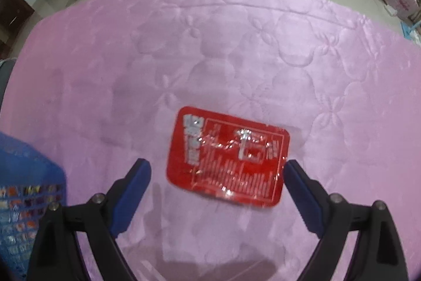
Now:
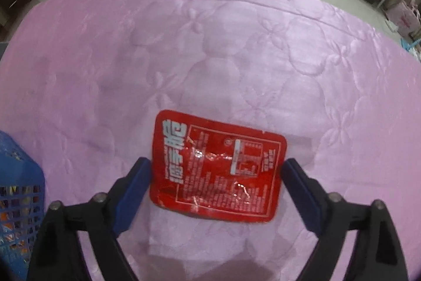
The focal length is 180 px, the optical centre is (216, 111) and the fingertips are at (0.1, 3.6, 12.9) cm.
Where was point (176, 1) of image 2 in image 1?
[175, 9]
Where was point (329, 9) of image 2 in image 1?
[317, 2]
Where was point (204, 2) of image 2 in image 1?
[200, 9]
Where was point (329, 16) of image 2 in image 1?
[317, 9]
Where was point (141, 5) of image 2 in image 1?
[143, 16]
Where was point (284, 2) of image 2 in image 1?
[273, 0]
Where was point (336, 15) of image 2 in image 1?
[324, 8]
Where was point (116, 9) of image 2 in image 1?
[122, 21]
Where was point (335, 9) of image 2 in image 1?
[323, 1]
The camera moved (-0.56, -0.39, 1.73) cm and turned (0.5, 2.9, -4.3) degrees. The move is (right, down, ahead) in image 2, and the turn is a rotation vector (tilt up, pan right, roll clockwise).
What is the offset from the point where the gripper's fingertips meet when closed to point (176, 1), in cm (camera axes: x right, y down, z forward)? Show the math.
Match in image 1: (175, 9)
Lens distortion: too large to triangulate
Depth ~ 13.7 cm
Right of the camera ~ -3.6 cm
Down from the camera ~ -9.9 cm
From the fingertips = (right, down, depth) - fingertips = (-3.6, -9.9, 13.7) - (0.1, 3.6, 12.9) = (-3.7, -13.5, 0.8) cm
Would closing now pinch that exact spot? no
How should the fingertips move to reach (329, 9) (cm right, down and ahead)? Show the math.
Match in image 1: (317, 2)
Lens distortion: too large to triangulate
Depth ~ 13.8 cm
Right of the camera ~ 11.9 cm
Down from the camera ~ -10.7 cm
From the fingertips = (right, down, depth) - fingertips = (11.9, -10.7, 13.8) - (0.1, 3.6, 12.9) = (11.8, -14.3, 0.9) cm
Would closing now pinch that exact spot? no
